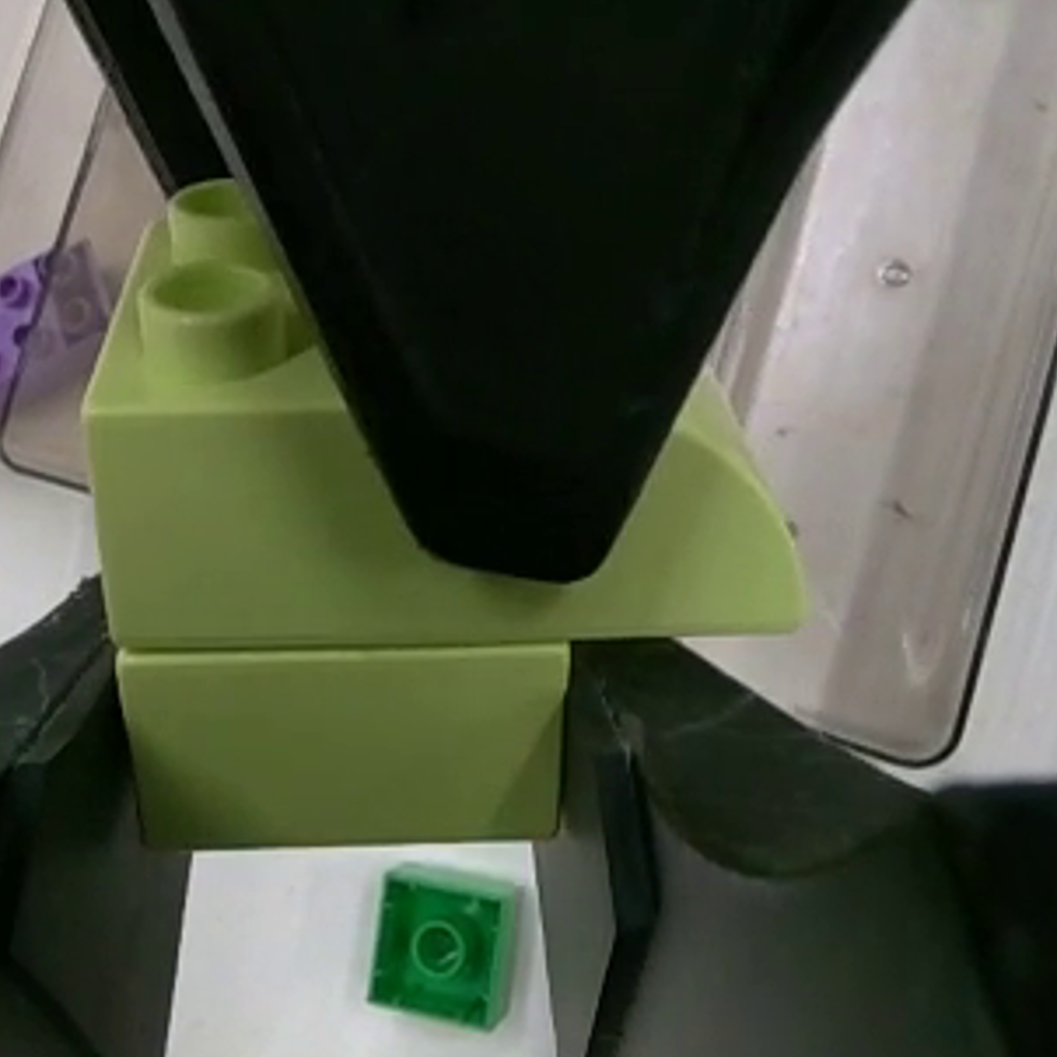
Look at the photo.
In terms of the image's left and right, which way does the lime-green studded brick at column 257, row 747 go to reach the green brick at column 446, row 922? Right.
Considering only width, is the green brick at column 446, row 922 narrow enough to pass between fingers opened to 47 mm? Yes.
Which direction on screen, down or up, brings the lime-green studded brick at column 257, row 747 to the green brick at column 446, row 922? Down.
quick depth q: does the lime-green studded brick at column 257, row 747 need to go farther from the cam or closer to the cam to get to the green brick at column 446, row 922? Farther.
